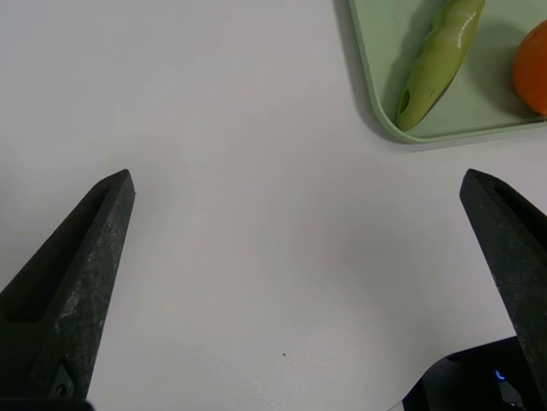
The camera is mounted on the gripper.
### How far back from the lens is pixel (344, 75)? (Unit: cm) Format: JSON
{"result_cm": 30.5}

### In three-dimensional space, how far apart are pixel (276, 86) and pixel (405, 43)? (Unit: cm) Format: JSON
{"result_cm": 10.4}

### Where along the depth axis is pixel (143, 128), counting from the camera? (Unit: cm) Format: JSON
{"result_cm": 26.9}

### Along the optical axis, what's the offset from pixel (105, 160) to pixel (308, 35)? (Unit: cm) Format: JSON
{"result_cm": 4.1}

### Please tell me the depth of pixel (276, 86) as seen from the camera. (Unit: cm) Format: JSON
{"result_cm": 29.2}

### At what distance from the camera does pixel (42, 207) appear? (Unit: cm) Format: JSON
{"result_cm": 25.0}

